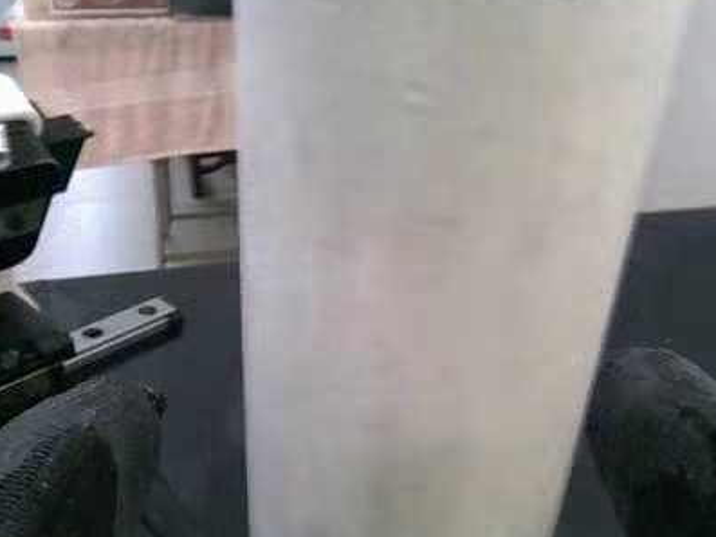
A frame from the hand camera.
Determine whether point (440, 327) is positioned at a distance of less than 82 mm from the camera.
yes
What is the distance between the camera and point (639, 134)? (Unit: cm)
Its depth is about 6.1 cm.
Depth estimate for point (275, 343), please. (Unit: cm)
I'd estimate 6.9 cm.
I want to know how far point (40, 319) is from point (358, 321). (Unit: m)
Around 0.156 m.
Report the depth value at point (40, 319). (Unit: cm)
Roughly 19.2 cm.
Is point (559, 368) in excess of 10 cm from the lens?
no
